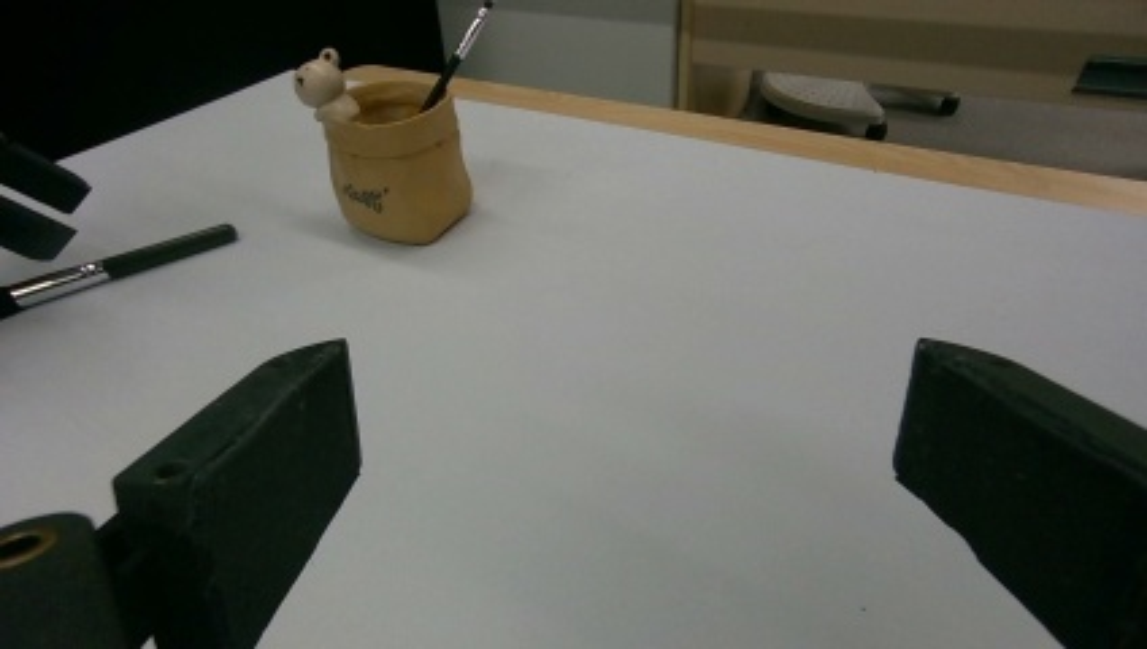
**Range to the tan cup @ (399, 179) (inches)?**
About 13 inches

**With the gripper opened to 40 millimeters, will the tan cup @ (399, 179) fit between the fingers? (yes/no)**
No

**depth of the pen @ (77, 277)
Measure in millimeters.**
About 340 millimeters

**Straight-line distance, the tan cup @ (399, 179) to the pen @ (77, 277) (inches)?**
About 8 inches

